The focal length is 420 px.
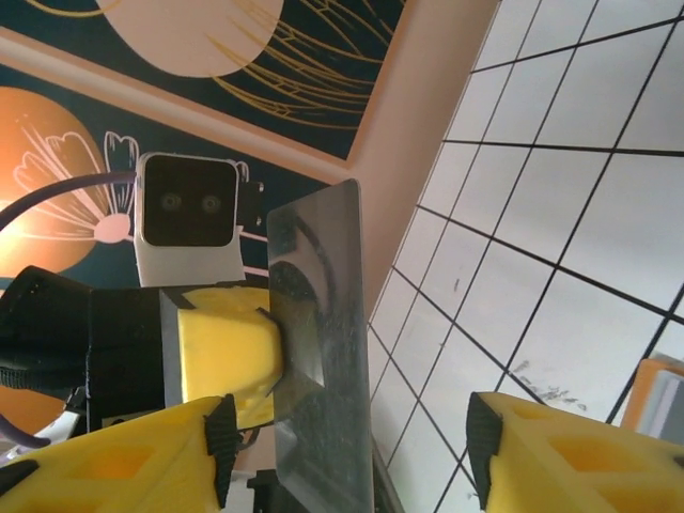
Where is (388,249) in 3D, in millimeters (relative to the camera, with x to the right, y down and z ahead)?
(76, -19, 691)

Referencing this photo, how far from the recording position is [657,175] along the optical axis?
0.289 metres

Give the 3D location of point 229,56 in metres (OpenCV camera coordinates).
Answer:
(-0.157, -0.285, 0.584)

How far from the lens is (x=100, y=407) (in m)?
0.174

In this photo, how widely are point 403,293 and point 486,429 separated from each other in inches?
20.33

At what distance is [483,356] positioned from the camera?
40.1cm

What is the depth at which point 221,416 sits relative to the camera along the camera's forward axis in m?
0.085

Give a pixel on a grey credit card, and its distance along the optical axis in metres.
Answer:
(321, 309), 0.109 metres

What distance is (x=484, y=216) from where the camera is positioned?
1.522 feet

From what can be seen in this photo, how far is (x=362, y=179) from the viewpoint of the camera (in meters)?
0.664

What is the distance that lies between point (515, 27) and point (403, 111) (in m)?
0.186

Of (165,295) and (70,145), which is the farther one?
(70,145)

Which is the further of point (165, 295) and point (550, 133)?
point (550, 133)

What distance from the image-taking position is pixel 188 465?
68 millimetres

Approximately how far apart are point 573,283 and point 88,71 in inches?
24.61

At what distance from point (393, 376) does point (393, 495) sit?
0.139 m

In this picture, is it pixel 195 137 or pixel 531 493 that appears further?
pixel 195 137

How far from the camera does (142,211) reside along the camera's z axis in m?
0.188
